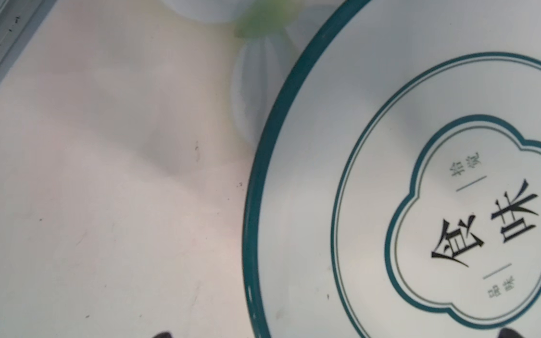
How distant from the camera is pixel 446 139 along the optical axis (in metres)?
0.115

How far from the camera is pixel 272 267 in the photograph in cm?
11.3

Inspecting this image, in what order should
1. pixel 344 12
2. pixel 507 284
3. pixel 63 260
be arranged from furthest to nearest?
1. pixel 63 260
2. pixel 507 284
3. pixel 344 12

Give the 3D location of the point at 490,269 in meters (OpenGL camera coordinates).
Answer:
(0.095, -0.041, -0.124)

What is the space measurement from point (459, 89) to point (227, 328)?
0.136 meters

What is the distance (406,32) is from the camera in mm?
105

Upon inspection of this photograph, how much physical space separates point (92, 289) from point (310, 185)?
101 mm

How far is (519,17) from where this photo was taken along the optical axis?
0.335ft

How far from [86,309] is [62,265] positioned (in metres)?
0.020

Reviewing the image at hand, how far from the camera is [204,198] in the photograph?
144 millimetres

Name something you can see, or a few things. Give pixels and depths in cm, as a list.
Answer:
- stacked teal-rimmed white ceramic plates (507, 82): 10.9 cm

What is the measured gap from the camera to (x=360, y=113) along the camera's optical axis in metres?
0.112

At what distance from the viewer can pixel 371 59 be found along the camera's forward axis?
0.108 m

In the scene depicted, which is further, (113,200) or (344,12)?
(113,200)

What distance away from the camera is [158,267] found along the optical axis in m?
0.149

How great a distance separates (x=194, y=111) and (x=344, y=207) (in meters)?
0.070

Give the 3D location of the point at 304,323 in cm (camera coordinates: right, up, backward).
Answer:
(1.3, -5.2, -11.7)
